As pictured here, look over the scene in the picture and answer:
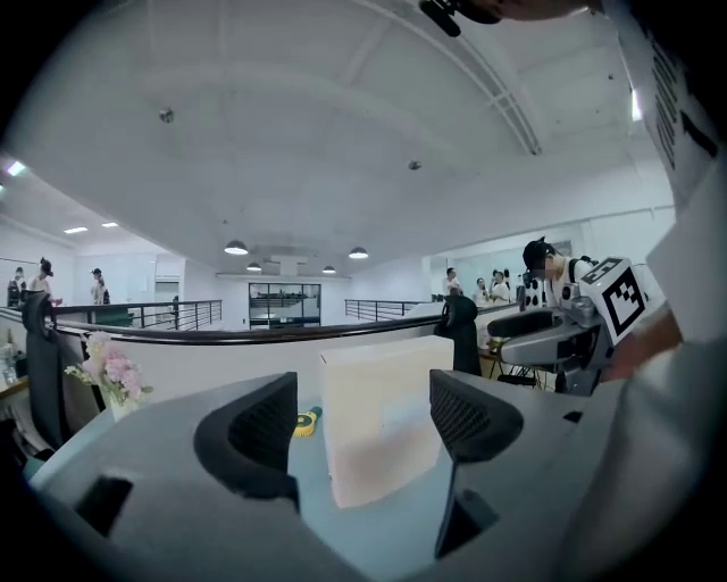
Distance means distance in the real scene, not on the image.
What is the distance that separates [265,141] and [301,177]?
42.77 inches

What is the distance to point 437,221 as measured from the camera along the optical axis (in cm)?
361.2

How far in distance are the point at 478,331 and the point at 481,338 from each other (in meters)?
0.065

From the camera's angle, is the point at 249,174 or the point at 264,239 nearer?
the point at 249,174

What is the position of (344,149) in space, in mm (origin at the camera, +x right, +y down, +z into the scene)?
(-303, -2364, 2460)

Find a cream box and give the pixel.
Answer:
[382,414]

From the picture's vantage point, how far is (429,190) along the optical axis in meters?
3.500

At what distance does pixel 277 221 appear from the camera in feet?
14.910

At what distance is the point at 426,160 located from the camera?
103.71 inches

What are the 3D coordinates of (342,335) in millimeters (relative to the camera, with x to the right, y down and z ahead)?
(-82, 201, 683)

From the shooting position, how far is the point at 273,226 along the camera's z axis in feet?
15.802

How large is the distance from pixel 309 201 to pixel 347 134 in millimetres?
2061

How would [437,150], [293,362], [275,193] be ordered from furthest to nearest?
[275,193]
[437,150]
[293,362]

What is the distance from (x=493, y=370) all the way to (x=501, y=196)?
2977 mm

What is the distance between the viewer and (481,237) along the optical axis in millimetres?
2784

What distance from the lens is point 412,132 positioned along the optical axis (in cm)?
205.3

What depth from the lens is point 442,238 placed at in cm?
357.5

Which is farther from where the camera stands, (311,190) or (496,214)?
(311,190)
